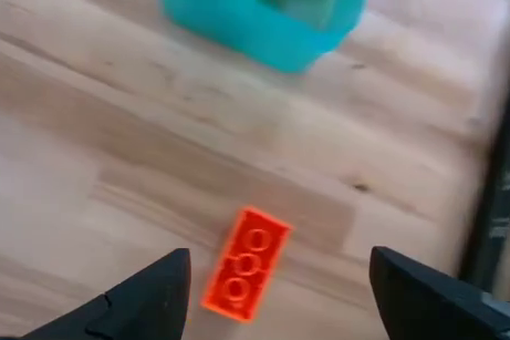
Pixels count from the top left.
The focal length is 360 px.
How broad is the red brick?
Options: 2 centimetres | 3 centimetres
3 centimetres
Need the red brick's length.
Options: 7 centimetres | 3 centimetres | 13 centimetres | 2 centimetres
7 centimetres
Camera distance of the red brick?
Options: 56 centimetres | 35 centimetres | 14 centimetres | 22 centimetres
22 centimetres
